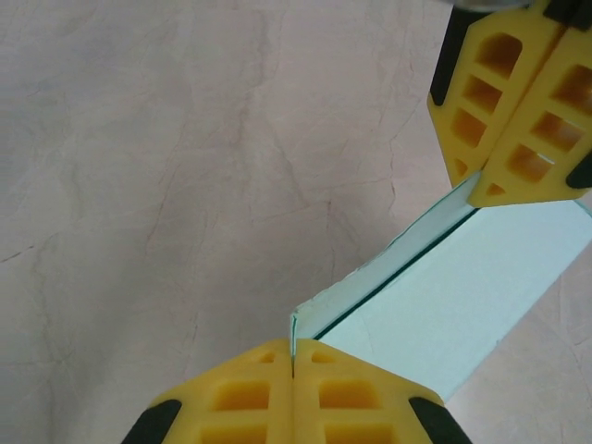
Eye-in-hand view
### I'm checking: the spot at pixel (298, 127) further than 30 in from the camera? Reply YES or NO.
NO

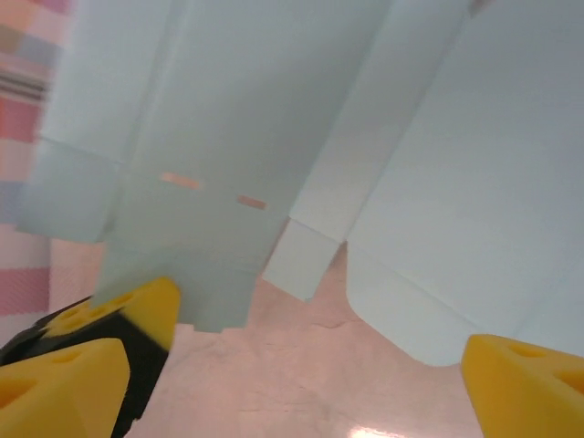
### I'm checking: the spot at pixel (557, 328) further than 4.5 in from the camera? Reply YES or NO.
YES

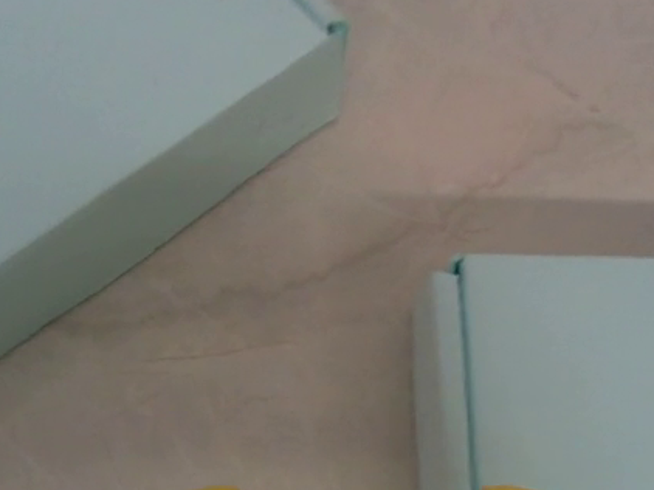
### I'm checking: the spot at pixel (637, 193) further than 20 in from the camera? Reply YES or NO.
NO

